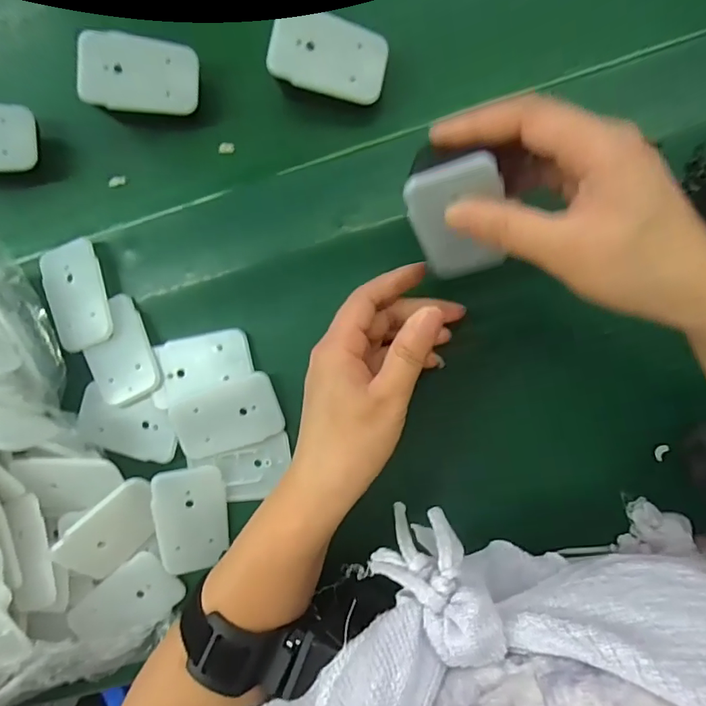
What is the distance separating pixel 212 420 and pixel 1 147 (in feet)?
0.70

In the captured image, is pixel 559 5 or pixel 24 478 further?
pixel 559 5

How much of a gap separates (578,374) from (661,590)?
145 millimetres

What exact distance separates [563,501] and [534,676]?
0.520 feet

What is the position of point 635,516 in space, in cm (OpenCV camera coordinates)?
(17.8, 10.3, 30.6)

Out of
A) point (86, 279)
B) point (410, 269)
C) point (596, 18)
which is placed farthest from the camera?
point (596, 18)

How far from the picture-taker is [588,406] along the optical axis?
1.000ft

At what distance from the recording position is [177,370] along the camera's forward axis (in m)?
0.32

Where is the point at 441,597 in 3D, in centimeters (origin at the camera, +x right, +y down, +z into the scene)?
(3.4, 9.4, 18.7)

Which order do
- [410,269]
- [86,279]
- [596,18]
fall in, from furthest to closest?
1. [596,18]
2. [86,279]
3. [410,269]

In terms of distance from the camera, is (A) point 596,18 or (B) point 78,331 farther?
(A) point 596,18

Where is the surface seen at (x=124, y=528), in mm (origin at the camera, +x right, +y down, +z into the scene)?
(-144, 111, 306)

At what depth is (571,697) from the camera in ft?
0.52

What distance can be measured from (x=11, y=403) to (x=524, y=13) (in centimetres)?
73.2

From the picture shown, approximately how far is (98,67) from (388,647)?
1.111 feet

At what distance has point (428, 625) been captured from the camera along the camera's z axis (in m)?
0.18

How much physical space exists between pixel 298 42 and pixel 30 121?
0.593ft

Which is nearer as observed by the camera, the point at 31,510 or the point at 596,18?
the point at 31,510

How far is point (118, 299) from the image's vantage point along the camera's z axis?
0.32m

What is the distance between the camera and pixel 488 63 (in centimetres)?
67.1

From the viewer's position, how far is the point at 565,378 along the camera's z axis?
1.017 feet

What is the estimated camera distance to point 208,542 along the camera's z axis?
0.32 meters

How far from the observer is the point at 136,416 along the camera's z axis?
0.32 m
